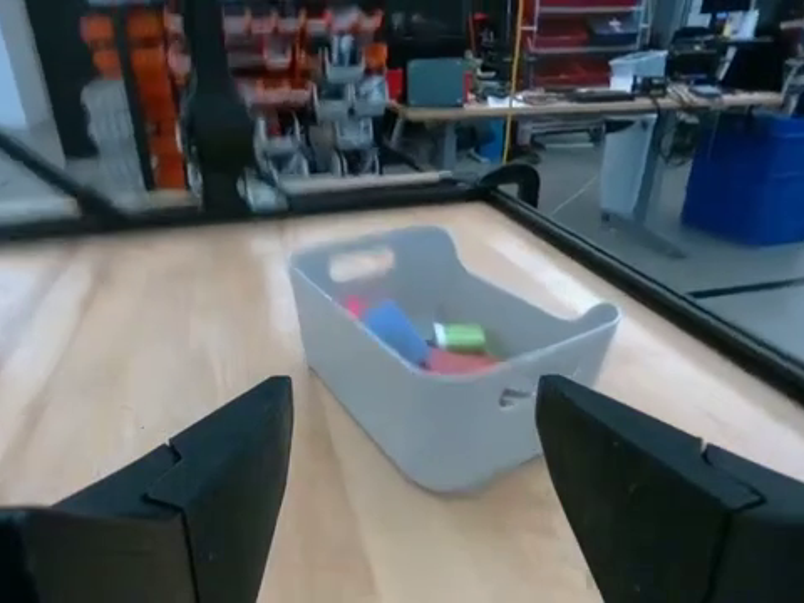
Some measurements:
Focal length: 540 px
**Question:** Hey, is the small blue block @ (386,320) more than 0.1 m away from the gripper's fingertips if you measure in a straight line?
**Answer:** yes

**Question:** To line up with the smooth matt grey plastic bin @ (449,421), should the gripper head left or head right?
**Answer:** right

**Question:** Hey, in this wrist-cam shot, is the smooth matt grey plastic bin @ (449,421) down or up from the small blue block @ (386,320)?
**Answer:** down

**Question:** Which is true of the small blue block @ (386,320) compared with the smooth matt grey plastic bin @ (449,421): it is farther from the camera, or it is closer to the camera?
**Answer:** farther

